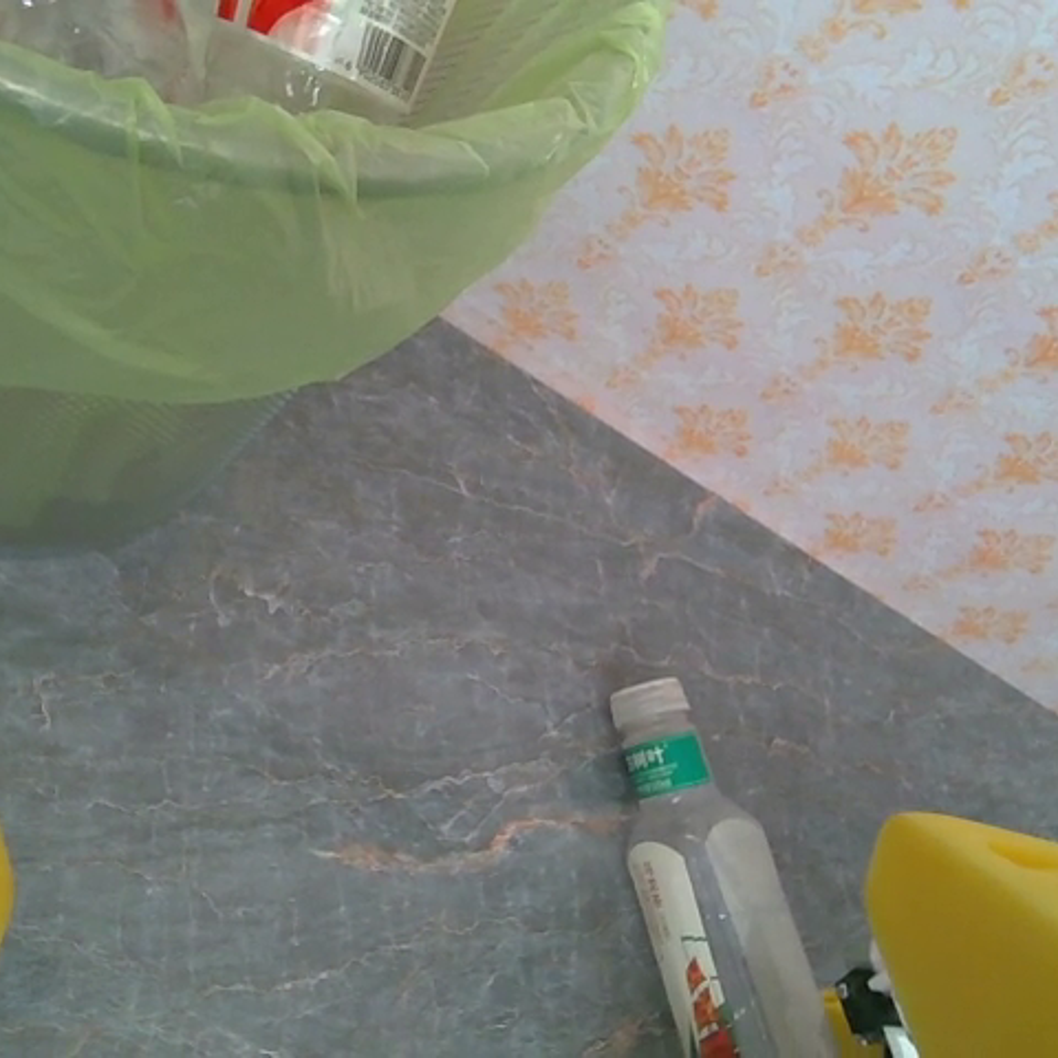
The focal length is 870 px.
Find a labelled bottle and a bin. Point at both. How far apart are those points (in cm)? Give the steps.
Labelled bottle: at (737, 979), depth ~ 39.9 cm
Bin: at (31, 287), depth ~ 16.1 cm
Offset across the image ~ 33.4 cm
Depth offset = 39.9 - 16.1 = 23.8 cm
Distance = sqrt(offset across the image**2 + depth offset**2) = sqrt(33.4**2 + 23.8**2) = 41.0 cm
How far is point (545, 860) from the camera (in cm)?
43.7
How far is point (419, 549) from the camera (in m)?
0.47
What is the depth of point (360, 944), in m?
0.38
